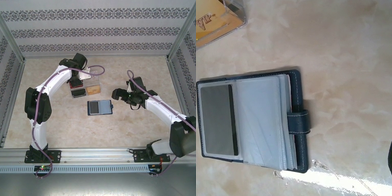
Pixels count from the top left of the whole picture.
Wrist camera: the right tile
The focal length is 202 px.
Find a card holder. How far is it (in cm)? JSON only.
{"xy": [250, 125], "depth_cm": 22.2}
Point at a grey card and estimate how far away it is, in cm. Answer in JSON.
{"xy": [218, 120], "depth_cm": 24.8}
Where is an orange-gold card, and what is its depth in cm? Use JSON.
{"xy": [196, 17], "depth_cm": 22.7}
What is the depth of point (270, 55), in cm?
22.3
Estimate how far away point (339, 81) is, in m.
0.19
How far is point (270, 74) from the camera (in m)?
0.22
